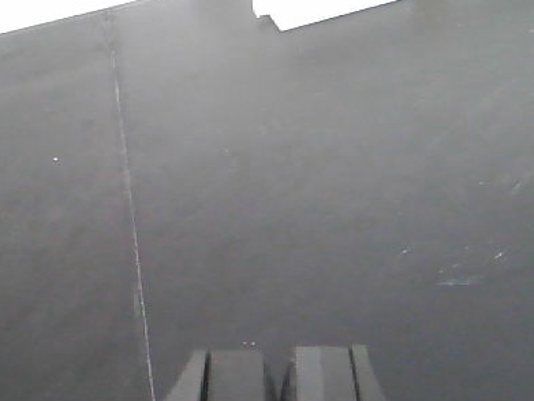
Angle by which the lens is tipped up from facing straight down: 56 deg
